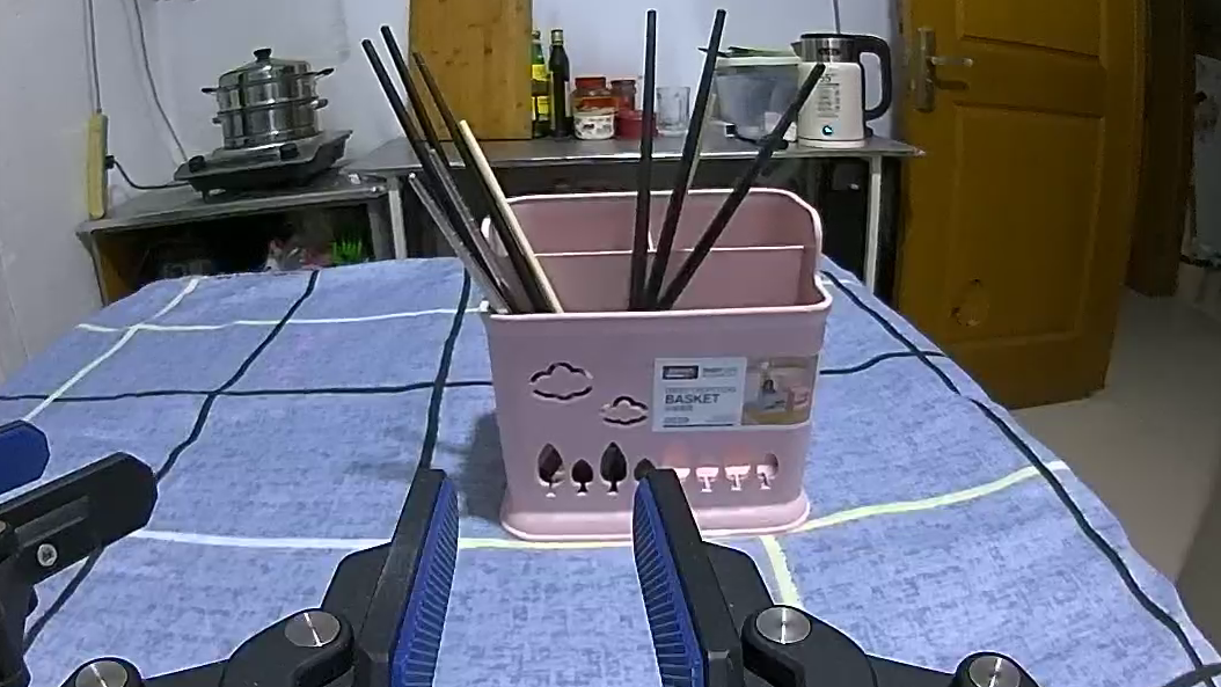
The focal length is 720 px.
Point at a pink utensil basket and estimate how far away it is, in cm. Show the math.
Pixel: (702, 392)
Edges: (491, 369), (818, 360)
Span in the image = sqrt((818 - 491)^2 + (369 - 360)^2) = 327 px
Physical span ≈ 13.6 cm
Depth = focal length * physical span / span in the image = 720 * 13.6 / 327 = 29.9 cm
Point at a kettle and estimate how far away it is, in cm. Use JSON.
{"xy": [836, 114], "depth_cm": 130.3}
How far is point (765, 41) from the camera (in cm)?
167.7
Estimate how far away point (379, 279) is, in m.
0.69
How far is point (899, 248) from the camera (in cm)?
149.4
